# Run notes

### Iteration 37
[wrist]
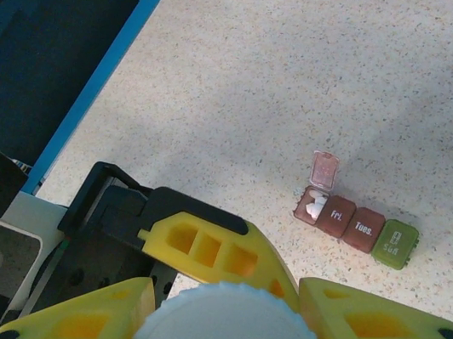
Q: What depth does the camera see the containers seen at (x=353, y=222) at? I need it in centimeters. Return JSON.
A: {"estimate_cm": 32.3}
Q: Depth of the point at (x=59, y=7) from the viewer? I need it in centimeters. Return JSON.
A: {"estimate_cm": 61.2}

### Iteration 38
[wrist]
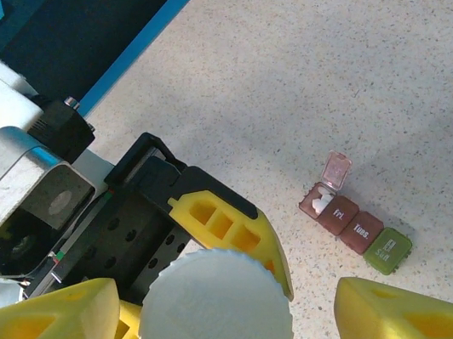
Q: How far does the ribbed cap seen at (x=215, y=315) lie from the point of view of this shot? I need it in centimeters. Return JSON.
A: {"estimate_cm": 8.7}

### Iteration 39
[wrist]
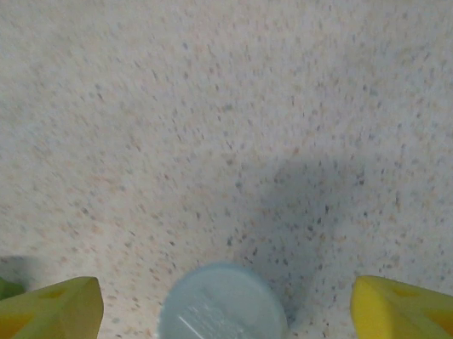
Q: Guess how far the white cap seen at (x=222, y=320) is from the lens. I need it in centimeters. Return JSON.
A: {"estimate_cm": 10.2}

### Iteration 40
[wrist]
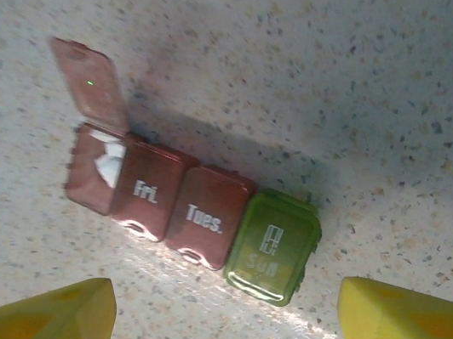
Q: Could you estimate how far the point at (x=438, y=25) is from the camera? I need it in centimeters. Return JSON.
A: {"estimate_cm": 12.5}
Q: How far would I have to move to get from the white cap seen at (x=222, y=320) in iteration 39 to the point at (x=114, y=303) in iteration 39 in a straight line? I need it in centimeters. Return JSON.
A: {"estimate_cm": 11.2}
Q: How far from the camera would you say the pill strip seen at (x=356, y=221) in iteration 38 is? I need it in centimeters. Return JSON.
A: {"estimate_cm": 34.0}
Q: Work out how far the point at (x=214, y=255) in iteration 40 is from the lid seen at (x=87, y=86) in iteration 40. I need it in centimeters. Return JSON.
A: {"estimate_cm": 8.3}
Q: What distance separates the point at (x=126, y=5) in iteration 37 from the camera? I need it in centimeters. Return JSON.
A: {"estimate_cm": 70.7}
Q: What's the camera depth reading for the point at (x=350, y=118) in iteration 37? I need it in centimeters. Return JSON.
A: {"estimate_cm": 38.8}
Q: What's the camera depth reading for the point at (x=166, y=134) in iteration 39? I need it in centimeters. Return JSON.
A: {"estimate_cm": 23.7}
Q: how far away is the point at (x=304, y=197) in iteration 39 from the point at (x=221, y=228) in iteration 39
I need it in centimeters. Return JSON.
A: {"estimate_cm": 5.4}
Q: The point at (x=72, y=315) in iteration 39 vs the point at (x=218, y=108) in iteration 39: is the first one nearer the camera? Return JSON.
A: {"estimate": true}
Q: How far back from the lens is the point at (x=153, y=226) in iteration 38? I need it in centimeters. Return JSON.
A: {"estimate_cm": 17.5}
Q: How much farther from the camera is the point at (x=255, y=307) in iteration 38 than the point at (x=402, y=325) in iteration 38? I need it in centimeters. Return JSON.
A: {"estimate_cm": 2.4}
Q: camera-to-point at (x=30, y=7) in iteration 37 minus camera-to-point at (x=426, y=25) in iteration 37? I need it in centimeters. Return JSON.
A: {"estimate_cm": 19.2}
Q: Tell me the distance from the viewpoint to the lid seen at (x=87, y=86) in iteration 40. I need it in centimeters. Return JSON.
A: {"estimate_cm": 12.7}
